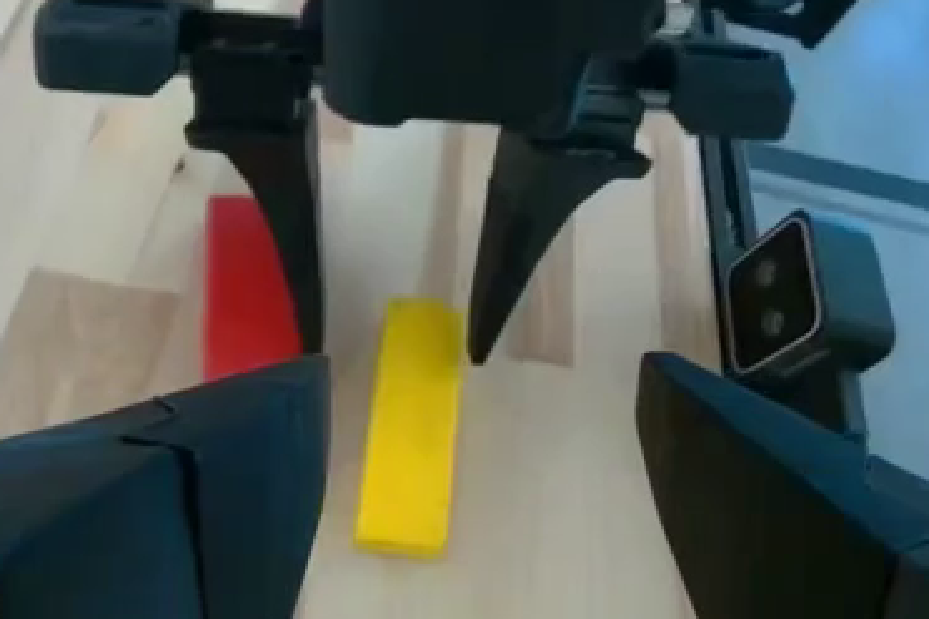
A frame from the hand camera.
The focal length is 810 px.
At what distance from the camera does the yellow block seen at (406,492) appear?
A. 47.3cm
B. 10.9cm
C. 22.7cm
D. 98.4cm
C. 22.7cm
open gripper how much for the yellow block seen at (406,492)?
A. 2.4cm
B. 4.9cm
A. 2.4cm
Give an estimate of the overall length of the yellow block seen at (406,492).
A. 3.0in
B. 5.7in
A. 3.0in
